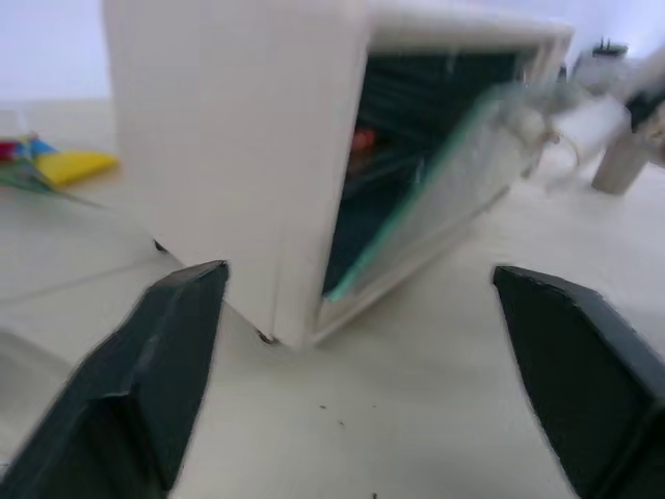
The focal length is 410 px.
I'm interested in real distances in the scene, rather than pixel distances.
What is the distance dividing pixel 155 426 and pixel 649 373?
0.241 feet

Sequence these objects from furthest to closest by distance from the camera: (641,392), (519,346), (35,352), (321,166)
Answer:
(35,352) → (321,166) → (519,346) → (641,392)

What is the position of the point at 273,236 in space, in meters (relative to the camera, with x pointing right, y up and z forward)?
(-0.028, 0.007, 0.195)

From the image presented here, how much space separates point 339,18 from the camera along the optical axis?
13.4 cm

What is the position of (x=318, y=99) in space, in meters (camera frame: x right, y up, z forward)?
(-0.005, 0.056, 0.151)

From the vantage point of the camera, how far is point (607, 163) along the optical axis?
22.48 inches

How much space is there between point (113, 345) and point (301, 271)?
13.0 cm

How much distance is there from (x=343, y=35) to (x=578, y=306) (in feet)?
0.36

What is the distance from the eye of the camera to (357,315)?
0.891 ft

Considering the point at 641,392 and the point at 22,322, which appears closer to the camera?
the point at 641,392

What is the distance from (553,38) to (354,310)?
0.765ft

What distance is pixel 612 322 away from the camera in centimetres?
6.8

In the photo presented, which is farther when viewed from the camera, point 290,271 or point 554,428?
point 290,271

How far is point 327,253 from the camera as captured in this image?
18.6 centimetres

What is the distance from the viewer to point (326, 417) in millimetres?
214

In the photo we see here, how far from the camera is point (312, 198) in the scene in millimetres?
170

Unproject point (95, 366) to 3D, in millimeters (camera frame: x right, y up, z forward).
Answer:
(-35, -17, 60)

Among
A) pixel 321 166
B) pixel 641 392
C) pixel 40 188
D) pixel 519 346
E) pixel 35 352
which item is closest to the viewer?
pixel 641 392

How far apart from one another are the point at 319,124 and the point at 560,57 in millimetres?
264

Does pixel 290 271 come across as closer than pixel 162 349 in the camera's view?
No

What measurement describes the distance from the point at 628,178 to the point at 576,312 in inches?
24.79

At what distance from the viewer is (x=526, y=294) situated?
0.285 ft

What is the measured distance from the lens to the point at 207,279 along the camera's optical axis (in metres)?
0.09
